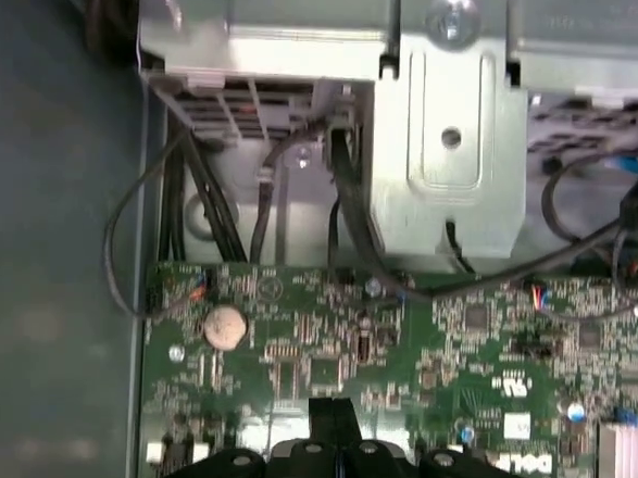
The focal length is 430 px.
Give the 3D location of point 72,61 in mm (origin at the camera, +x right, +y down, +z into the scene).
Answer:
(-81, -59, 138)

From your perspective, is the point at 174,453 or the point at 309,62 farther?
the point at 174,453

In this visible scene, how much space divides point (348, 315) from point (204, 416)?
8.5 centimetres

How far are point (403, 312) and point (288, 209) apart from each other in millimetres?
78

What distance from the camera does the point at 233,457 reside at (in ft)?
0.311

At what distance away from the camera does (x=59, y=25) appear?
0.130 m

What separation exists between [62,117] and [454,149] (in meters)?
0.124

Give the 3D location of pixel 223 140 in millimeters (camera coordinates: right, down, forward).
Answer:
(-49, -50, 218)

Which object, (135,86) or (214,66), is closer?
(214,66)

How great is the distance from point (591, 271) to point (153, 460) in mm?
234

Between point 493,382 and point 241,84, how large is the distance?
181 mm

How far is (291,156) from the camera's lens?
22.3cm

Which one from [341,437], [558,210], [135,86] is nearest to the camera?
[341,437]

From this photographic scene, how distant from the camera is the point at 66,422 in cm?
14.5

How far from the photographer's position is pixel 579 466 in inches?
8.52

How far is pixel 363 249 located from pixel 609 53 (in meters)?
0.098

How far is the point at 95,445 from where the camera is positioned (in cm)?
16.7

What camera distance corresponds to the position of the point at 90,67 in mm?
149

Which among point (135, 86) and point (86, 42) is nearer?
point (86, 42)

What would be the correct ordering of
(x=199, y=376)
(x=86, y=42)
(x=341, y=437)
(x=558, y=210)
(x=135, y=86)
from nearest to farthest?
(x=341, y=437) < (x=86, y=42) < (x=135, y=86) < (x=199, y=376) < (x=558, y=210)

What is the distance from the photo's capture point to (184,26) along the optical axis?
0.129 m

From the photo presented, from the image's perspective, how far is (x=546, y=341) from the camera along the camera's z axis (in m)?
0.216

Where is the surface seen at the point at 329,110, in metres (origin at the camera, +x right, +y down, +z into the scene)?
(0.004, -0.049, 0.164)
